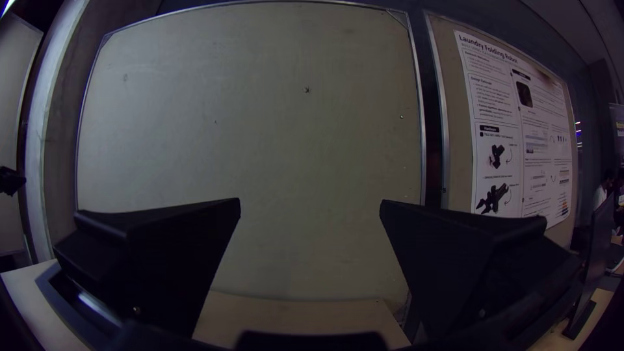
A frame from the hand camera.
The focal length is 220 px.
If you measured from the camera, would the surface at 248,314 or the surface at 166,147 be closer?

The surface at 248,314.

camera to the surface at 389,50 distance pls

0.704m.

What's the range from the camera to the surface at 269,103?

0.673m.

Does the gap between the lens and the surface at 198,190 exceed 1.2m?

No.

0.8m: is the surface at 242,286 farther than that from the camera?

No.

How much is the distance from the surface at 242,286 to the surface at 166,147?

0.530m.

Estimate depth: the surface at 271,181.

0.644m.

